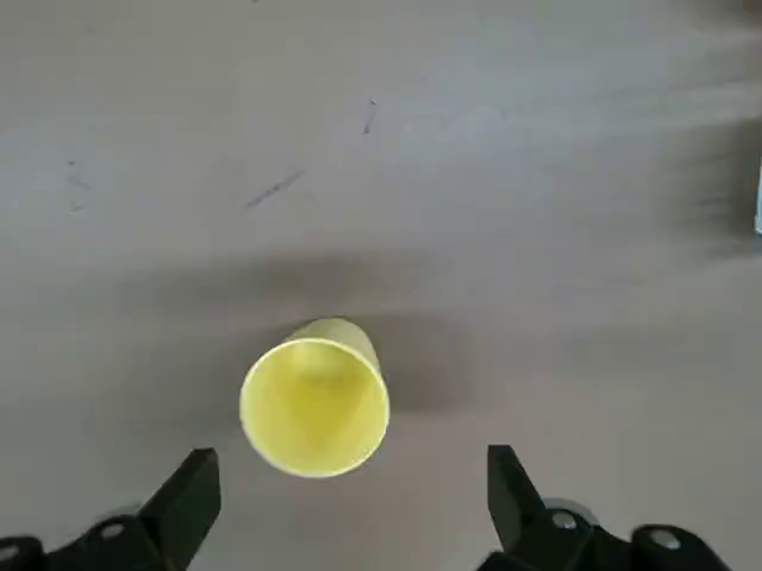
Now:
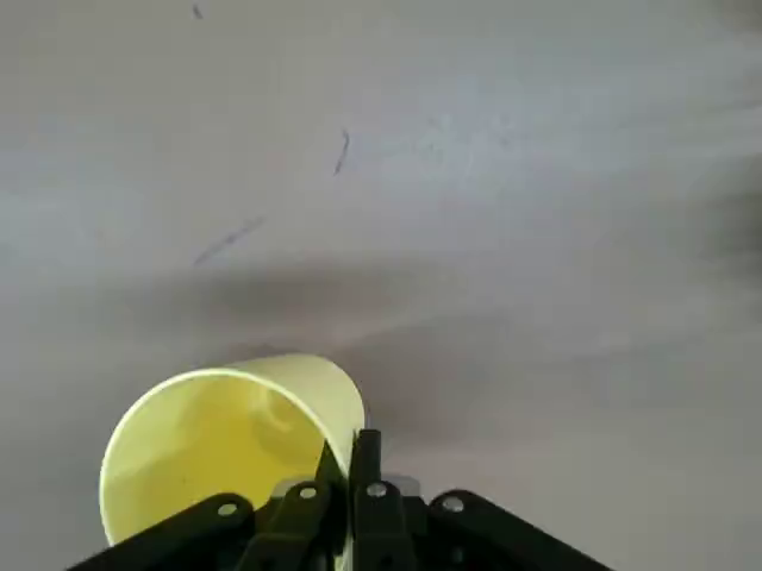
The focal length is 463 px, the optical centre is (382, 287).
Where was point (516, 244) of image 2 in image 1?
[510, 199]
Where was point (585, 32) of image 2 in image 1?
[572, 23]
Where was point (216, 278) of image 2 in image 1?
[263, 222]
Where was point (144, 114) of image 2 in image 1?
[208, 85]
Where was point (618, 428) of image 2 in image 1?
[590, 354]
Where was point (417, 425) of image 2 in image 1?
[425, 347]
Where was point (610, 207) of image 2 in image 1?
[588, 170]
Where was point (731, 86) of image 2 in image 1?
[692, 70]
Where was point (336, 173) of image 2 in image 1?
[364, 136]
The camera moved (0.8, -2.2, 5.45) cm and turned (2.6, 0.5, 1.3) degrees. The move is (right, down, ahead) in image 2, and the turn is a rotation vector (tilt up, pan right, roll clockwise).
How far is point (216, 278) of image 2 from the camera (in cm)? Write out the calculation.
In image 1: (263, 222)
Lens distortion: small
With the camera's turn undone = (263, 222) rotated by (-2.6, -0.5, -1.3) degrees = (258, 246)
Shift in x = 258 - 216 = 42 px
Pixels from centre = 258 - 382 = -124 px
Depth = (focal length * move right - pixels from centre * move ahead) / shift = (463 * 0.8 - (-124) * 5.45) / 42 = (370.4 - (-675.8)) / 42 = 1046.2 / 42 = 24.9 cm
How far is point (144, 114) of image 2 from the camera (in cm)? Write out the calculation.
In image 1: (208, 85)
Lens distortion: small
With the camera's turn undone = (208, 85) rotated by (-2.6, -0.5, -1.3) degrees = (202, 113)
Shift in x = 202 - 144 = 58 px
Pixels from centre = 202 - 382 = -180 px
Depth = (focal length * move right - pixels from centre * move ahead) / shift = (463 * 0.8 - (-180) * 5.45) / 58 = (370.4 - (-981)) / 58 = 1351.4 / 58 = 23.3 cm
